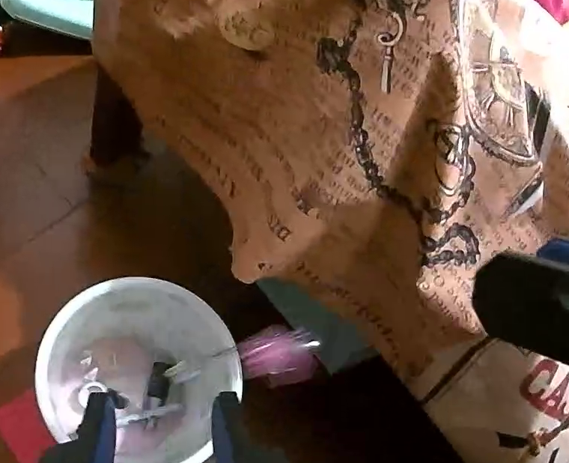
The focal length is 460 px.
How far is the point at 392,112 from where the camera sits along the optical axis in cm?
25.8

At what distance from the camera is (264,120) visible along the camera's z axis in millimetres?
329

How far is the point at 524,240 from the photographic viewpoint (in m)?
0.304

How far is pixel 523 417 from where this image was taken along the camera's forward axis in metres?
0.307

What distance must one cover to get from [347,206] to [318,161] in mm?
34

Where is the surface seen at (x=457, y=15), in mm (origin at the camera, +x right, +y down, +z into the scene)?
(108, -126, 236)

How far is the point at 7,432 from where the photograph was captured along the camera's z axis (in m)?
0.437

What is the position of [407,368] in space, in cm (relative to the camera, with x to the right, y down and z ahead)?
(10.8, 11.0, 36.8)

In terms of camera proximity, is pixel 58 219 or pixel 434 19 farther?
pixel 58 219

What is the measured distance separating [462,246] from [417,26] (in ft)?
0.481

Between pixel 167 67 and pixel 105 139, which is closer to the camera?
pixel 167 67

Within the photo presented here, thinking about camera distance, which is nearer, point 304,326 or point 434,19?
point 434,19

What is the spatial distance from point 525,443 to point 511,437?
1.3 cm

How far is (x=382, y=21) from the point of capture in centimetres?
26.1

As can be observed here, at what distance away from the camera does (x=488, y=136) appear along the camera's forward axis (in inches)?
10.96

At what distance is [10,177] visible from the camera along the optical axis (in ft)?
1.882

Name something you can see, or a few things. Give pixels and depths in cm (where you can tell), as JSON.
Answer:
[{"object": "pink trinket", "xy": [278, 353]}, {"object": "white cup", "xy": [139, 285], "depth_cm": 40.1}, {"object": "grey pen", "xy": [158, 401], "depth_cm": 51.2}]

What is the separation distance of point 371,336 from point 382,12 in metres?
0.246
